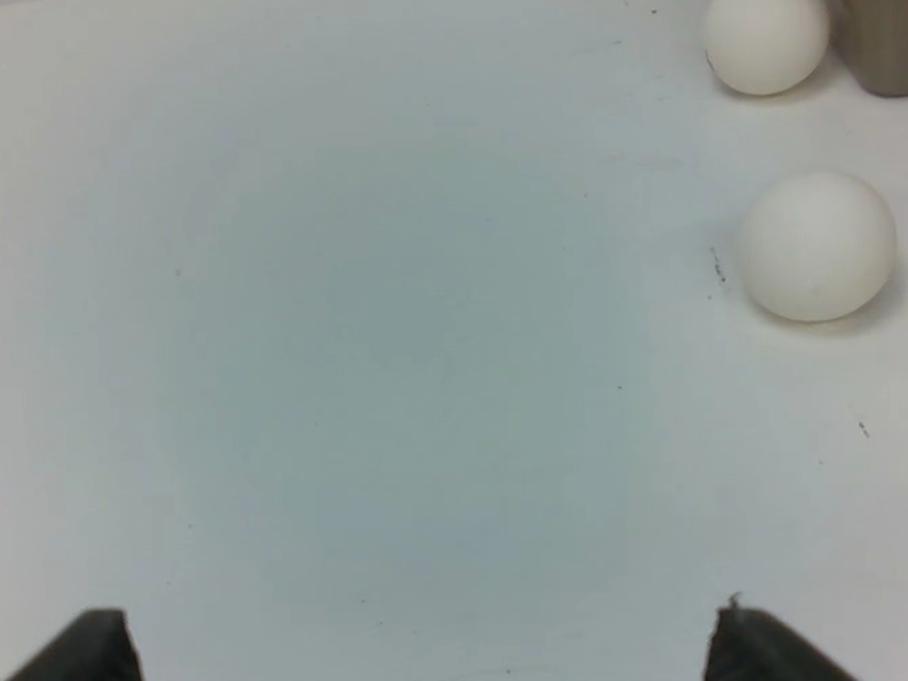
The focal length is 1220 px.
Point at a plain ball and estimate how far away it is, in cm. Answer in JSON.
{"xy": [819, 222], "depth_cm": 30.5}
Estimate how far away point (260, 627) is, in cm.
28.9
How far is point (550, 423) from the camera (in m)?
0.322
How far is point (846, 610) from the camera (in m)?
0.265
